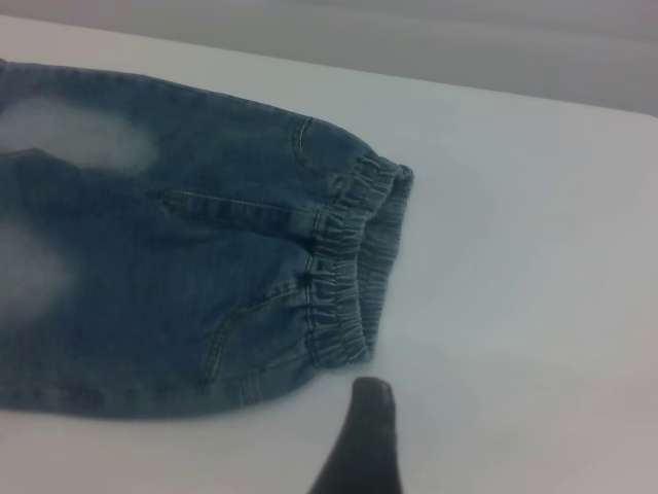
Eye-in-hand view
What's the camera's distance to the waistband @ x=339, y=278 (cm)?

The depth of the waistband @ x=339, y=278 is 50.5 centimetres.

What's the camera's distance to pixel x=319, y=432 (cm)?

The depth of pixel x=319, y=432 is 43.3 centimetres.

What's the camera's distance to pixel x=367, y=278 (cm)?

The depth of pixel x=367, y=278 is 51.4 centimetres.

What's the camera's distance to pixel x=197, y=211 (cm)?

The depth of pixel x=197, y=211 is 54.3 centimetres.

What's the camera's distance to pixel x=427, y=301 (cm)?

The depth of pixel x=427, y=301 is 50.0 centimetres.

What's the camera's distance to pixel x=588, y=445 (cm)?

The depth of pixel x=588, y=445 is 42.6 centimetres.

